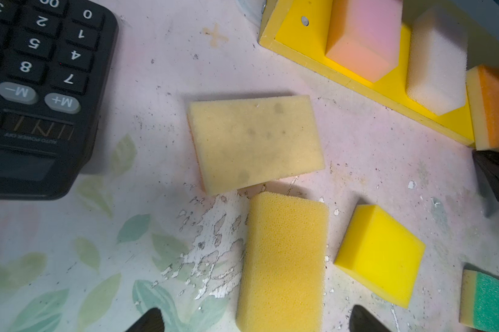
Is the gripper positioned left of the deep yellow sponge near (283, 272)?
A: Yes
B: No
A
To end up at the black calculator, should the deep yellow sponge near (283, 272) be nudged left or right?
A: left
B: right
A
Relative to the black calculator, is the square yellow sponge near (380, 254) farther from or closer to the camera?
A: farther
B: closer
A
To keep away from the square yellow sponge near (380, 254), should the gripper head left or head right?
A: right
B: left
B
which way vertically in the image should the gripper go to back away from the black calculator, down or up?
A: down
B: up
A
